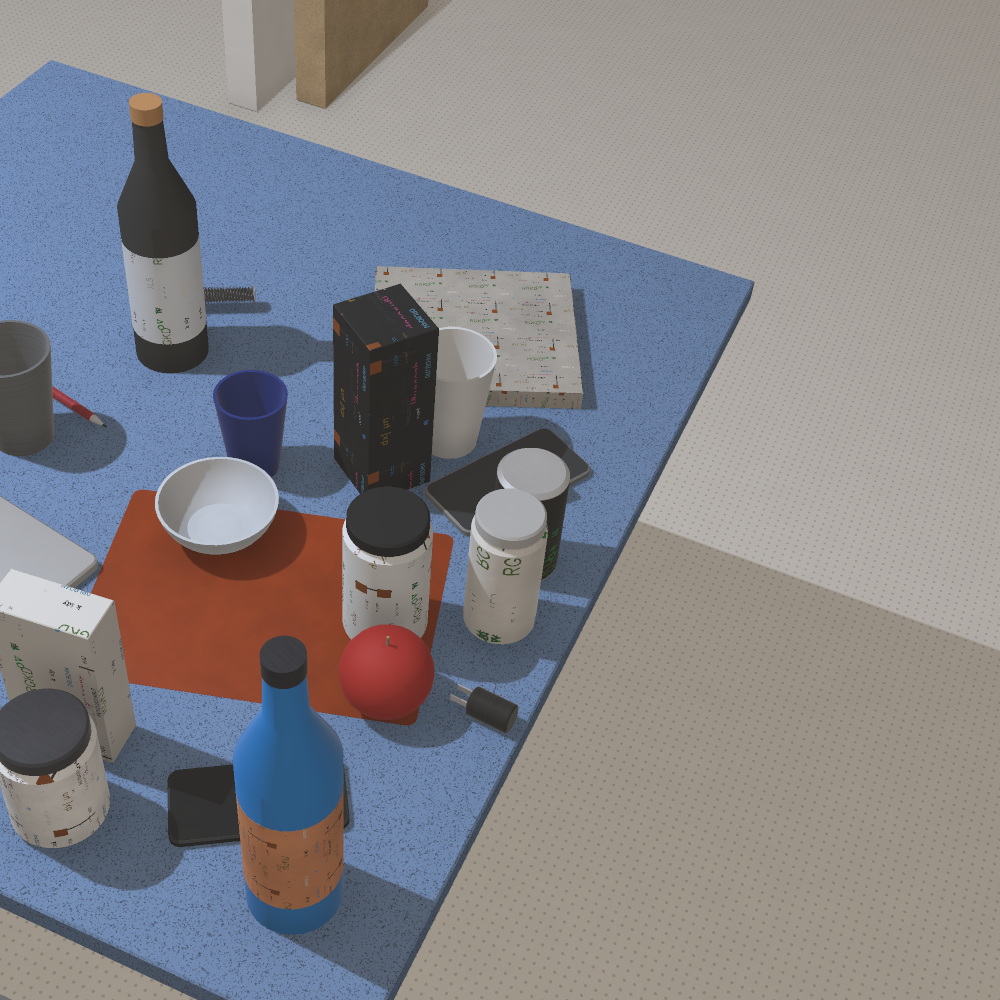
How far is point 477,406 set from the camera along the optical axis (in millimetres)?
1456

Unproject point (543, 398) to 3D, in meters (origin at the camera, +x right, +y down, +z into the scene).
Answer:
(0.046, -0.107, 1.557)

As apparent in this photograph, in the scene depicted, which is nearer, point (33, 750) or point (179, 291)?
point (33, 750)

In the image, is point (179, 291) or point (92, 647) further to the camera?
point (179, 291)

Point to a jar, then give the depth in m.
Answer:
[505,566], 1.261 m

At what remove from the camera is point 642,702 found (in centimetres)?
243.6

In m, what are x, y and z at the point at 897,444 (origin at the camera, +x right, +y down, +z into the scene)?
(0.781, -0.109, 2.915)

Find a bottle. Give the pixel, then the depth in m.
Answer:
[290, 800], 1.001 m

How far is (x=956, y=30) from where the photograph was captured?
4.098 m

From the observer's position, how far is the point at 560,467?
1334 millimetres

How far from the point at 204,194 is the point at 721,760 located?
1.208 m

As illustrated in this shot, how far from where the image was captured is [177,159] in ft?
6.000

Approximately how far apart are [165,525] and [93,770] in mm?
290

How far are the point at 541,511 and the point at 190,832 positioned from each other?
1.276 ft

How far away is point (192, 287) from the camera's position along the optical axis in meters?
1.499

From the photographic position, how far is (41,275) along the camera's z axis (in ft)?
5.431

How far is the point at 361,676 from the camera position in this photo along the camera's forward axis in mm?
1231

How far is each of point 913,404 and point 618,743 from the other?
107.1 cm

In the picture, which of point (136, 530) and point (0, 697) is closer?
point (0, 697)
